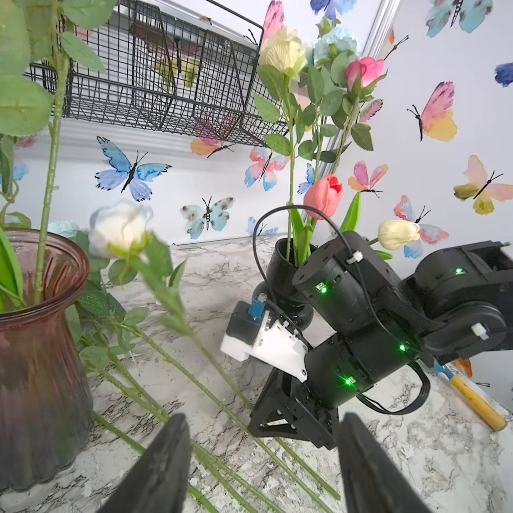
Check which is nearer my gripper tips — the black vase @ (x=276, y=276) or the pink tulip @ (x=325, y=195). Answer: The pink tulip is nearer.
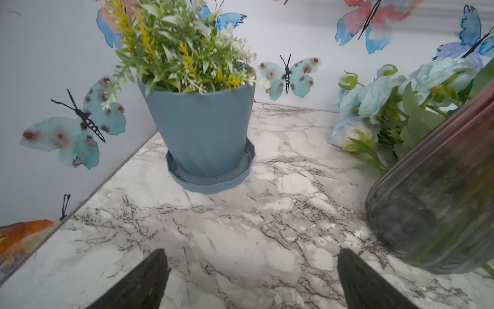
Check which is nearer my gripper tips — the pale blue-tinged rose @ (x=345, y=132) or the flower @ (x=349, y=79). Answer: The pale blue-tinged rose is nearer.
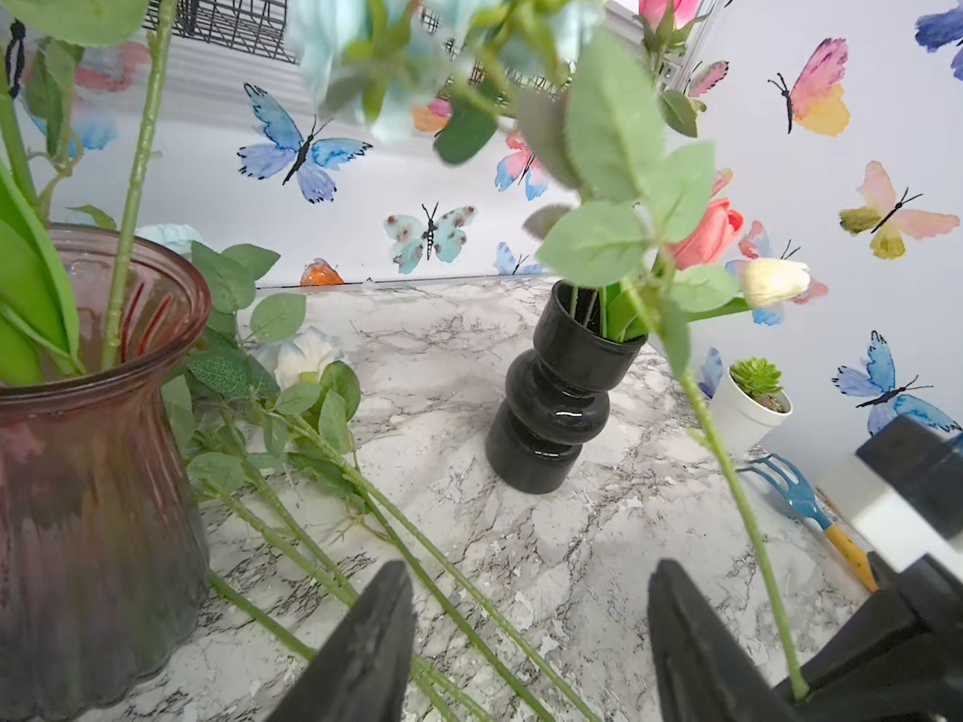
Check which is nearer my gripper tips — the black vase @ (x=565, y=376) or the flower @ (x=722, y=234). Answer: The flower is nearer.
